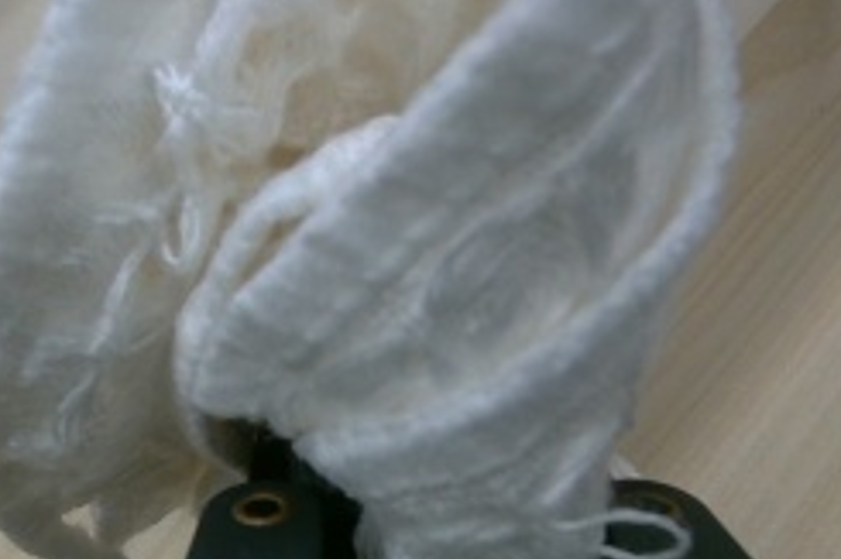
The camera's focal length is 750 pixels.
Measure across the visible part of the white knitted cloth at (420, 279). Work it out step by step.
True size: about 5.9 cm
Edge pixels: (5, 137), (645, 356)
Apparent size = sqrt((645 - 5)^2 + (356 - 137)^2) = 676 px
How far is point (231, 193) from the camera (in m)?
0.071
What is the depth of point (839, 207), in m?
0.180
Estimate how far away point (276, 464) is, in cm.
8.5
